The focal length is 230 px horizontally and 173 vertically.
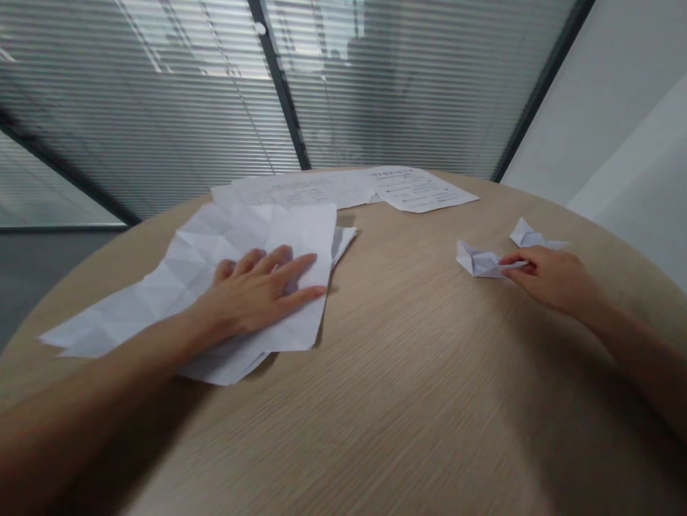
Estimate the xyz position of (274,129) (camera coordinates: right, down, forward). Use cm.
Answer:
(-28.2, -74.0, 110.1)

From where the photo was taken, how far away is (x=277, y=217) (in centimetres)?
40.3

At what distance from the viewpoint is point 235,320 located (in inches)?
9.82

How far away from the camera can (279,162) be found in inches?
49.03

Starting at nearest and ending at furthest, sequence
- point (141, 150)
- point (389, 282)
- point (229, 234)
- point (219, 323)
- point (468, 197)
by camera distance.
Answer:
1. point (219, 323)
2. point (389, 282)
3. point (229, 234)
4. point (468, 197)
5. point (141, 150)

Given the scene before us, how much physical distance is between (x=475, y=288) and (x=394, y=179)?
0.432 m

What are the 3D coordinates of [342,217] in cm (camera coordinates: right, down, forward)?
(0.2, -10.0, 44.3)

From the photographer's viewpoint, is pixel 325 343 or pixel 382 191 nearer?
pixel 325 343

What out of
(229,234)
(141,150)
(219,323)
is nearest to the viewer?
(219,323)

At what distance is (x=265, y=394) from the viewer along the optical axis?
22.2 cm

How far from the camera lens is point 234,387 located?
23.1 cm

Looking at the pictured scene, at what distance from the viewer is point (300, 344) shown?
24.6cm

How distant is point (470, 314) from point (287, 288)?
0.230m

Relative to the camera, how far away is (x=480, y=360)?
206mm

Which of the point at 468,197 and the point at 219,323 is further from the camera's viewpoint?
the point at 468,197

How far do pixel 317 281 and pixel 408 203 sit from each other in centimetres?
29.4

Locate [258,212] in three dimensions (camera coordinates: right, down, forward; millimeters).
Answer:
(-130, -96, 416)

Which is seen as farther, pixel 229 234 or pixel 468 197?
pixel 468 197

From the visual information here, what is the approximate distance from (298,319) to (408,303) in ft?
0.420

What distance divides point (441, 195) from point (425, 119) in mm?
836

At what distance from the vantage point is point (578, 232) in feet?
1.093

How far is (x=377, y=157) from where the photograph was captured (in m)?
1.273

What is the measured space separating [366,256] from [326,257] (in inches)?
2.32
